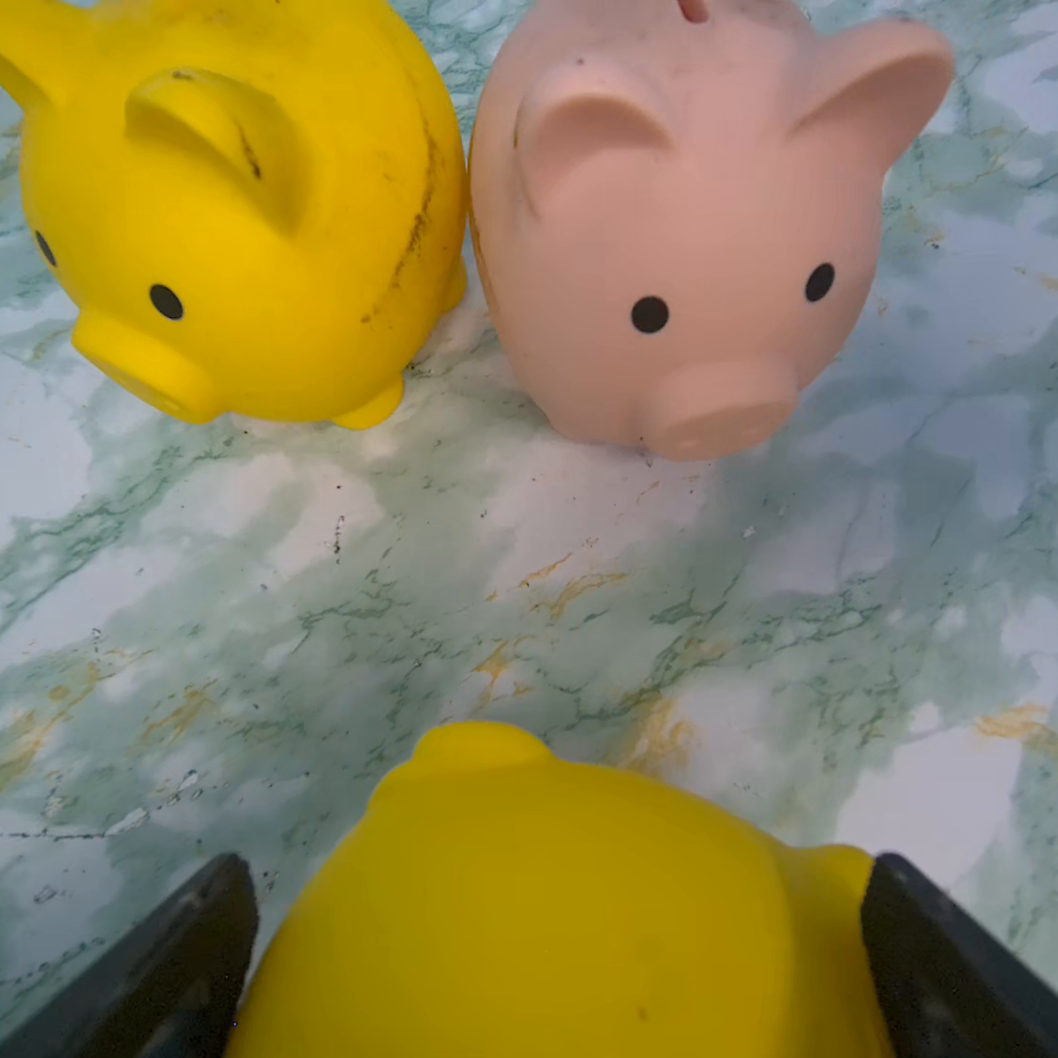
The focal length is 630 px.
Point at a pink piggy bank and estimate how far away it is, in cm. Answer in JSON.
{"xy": [687, 143], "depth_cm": 11.5}
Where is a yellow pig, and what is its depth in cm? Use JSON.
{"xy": [242, 154], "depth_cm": 11.8}
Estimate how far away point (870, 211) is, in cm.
13.0
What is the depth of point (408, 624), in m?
0.182
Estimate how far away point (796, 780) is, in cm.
16.5
